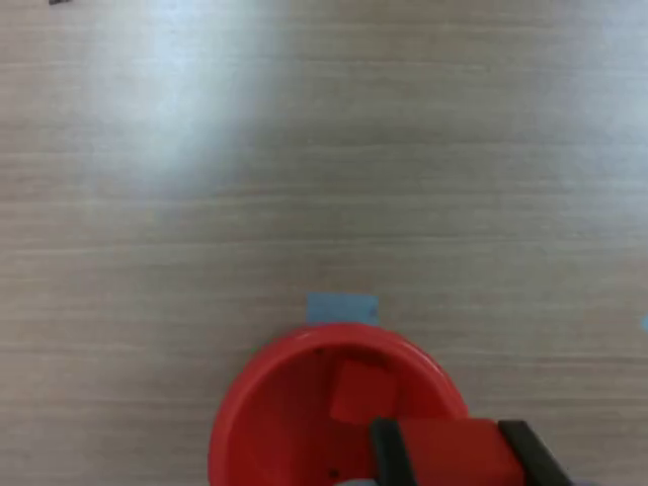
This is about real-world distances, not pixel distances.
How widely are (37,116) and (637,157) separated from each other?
286mm

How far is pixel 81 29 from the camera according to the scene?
284 millimetres

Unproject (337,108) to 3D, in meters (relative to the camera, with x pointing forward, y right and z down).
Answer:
(0.295, 0.007, -0.065)

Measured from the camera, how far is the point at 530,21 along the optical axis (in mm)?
305

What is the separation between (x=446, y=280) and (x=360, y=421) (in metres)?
0.082

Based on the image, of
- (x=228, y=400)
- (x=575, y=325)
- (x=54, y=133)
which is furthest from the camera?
(x=575, y=325)

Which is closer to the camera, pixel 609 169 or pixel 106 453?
pixel 106 453

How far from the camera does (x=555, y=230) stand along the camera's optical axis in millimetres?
306

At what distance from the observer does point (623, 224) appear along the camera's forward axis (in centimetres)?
30.9

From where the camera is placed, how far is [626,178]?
0.310 metres

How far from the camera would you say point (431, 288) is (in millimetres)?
300

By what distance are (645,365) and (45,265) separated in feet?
0.956

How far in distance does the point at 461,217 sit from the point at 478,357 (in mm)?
69

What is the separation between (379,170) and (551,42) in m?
0.106

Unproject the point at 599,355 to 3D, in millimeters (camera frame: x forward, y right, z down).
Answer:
(308, 136, 55)

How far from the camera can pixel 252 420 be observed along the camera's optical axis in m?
0.279

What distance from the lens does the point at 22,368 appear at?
0.282 m

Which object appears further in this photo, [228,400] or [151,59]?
[151,59]

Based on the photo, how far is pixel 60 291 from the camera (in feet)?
0.930

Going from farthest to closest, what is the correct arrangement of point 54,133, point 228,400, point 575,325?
point 575,325 > point 54,133 > point 228,400

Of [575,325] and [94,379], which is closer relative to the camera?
[94,379]

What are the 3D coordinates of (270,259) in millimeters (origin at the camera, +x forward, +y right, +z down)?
(293, -25, 7)

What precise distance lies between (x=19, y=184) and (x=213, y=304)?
102mm
